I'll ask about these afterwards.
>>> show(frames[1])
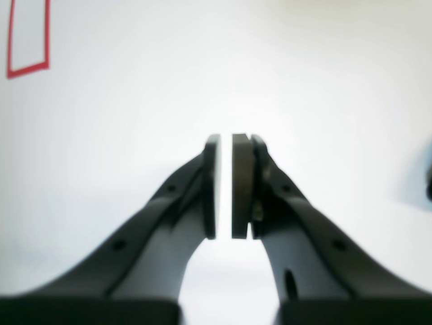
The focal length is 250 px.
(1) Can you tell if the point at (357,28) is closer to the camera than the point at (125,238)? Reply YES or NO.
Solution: NO.
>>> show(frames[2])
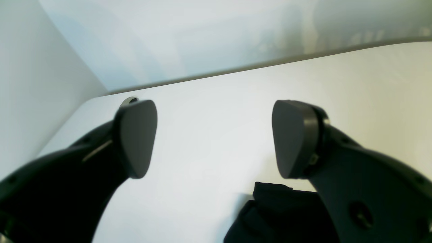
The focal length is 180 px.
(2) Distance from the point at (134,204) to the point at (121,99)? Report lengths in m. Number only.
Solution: 0.404
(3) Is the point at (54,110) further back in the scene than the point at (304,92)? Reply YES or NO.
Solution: YES.
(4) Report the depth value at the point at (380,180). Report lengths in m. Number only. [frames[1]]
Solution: 0.146
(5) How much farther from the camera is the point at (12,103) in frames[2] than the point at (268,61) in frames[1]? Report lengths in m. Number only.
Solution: 0.323
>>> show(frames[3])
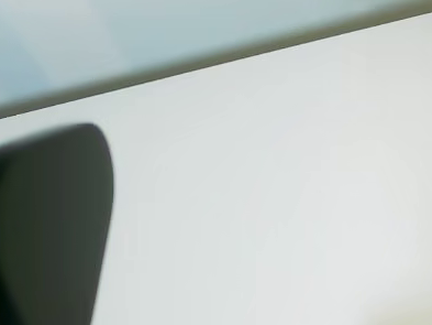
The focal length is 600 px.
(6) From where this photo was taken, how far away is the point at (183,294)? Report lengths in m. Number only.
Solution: 0.404
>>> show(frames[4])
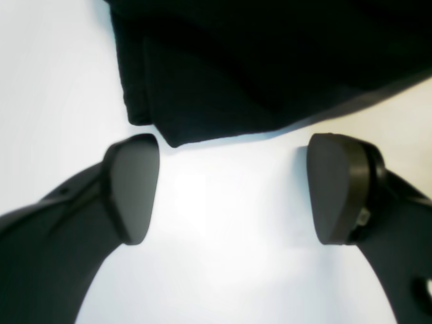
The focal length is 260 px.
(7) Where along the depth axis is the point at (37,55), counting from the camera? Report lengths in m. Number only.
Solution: 0.183
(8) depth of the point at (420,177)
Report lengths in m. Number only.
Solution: 0.117
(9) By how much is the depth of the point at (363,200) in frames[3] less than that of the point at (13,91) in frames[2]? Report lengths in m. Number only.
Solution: 0.110
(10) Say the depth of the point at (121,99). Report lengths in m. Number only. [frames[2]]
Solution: 0.628
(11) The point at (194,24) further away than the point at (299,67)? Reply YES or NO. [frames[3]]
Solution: YES.
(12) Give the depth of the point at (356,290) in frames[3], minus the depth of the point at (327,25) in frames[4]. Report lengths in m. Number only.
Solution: 0.232
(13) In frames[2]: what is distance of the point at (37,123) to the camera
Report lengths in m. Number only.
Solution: 0.560
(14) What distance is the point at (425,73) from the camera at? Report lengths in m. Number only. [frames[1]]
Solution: 0.137
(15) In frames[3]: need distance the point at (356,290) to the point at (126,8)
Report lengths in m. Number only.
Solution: 0.425
